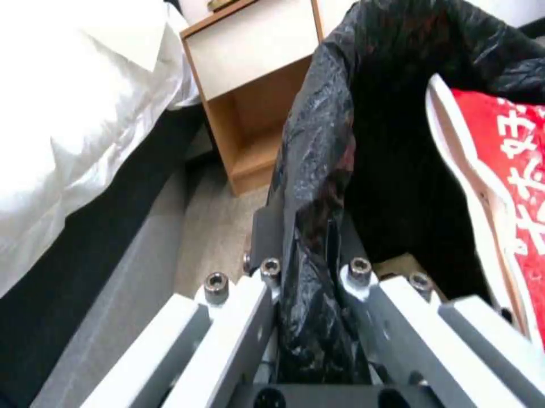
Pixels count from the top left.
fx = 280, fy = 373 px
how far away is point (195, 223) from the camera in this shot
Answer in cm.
97.0 cm.
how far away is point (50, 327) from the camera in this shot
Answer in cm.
40.2 cm.
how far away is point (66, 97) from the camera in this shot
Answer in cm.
42.9 cm.
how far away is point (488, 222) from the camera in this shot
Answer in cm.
14.0 cm.
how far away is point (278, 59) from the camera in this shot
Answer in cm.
80.8 cm.
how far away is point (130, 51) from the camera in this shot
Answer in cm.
54.0 cm.
